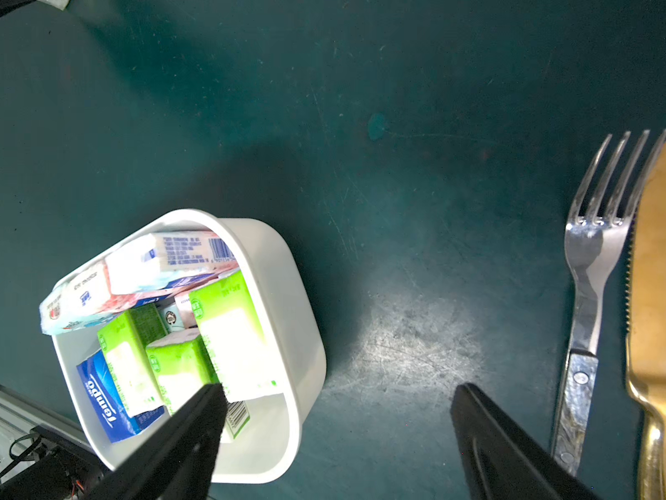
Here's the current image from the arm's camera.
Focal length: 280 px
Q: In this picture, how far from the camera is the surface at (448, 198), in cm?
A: It's 17.4 cm away.
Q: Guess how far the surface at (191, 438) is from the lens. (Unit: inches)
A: It's roughly 3.1 in from the lens.
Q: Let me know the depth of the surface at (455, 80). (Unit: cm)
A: Around 16.5 cm.
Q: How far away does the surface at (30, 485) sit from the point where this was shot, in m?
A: 0.358 m or so.
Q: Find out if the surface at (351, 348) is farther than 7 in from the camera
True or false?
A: true
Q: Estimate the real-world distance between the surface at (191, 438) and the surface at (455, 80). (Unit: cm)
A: Somewhere around 20.0 cm.
